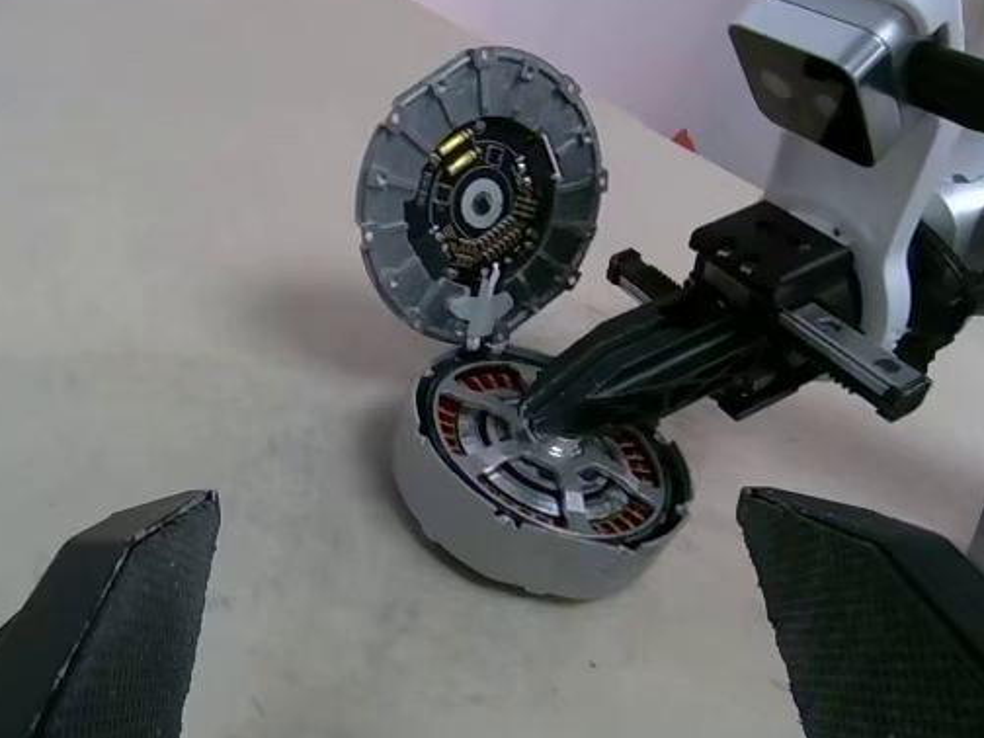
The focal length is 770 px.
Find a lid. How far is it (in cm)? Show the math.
Location: (481, 182)
Edges: (432, 336), (526, 53)
Size in the image = sqrt((526 - 432)**2 + (336 - 53)**2) = 298 px
Physical size ~ 8.9 cm
Distance = focal length * physical size / size in the image = 770 * 8.9 / 298 = 23.0 cm
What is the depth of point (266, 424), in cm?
24.9
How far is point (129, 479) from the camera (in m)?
0.217
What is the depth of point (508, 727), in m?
0.194
